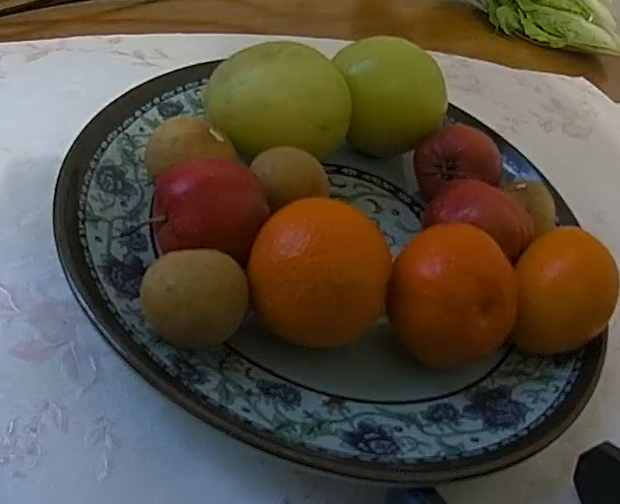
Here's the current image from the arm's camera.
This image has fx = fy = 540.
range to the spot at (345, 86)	17.2 cm
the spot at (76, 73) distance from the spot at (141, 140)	10.0 cm
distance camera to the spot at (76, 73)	23.7 cm
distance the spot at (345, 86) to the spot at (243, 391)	10.6 cm
